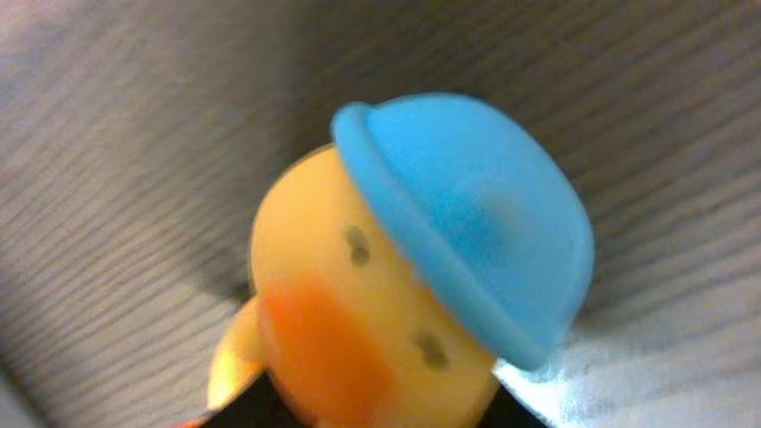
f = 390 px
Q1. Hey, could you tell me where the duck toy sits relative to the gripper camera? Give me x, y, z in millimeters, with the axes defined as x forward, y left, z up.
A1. [71, -8, -8]

